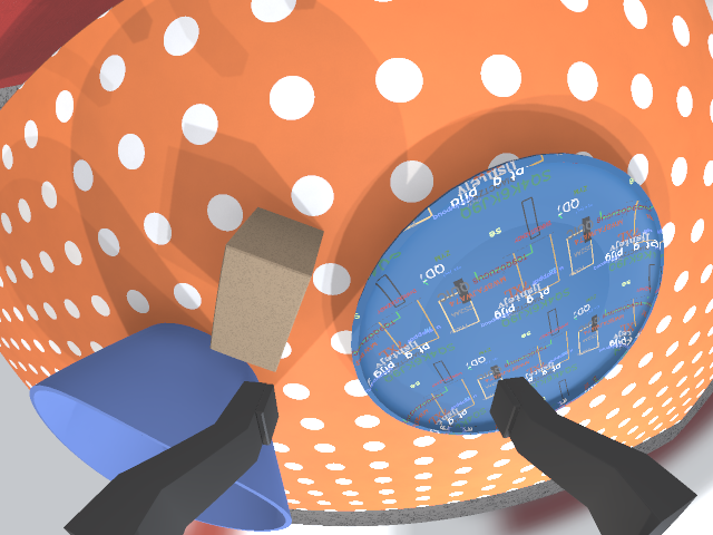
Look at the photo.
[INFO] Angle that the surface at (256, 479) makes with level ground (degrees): 71
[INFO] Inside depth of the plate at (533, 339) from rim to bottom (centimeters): 2.0
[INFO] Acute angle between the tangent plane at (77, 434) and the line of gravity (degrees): 20
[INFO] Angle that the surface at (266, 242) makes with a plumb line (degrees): 0
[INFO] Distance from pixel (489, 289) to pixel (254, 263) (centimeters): 15.8
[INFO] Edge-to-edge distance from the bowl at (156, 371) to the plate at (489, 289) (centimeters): 8.2
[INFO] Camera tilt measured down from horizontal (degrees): 59
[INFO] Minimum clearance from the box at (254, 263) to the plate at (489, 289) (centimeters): 3.3
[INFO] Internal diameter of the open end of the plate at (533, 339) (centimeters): 26.4
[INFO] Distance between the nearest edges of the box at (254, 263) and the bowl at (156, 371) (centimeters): 2.8
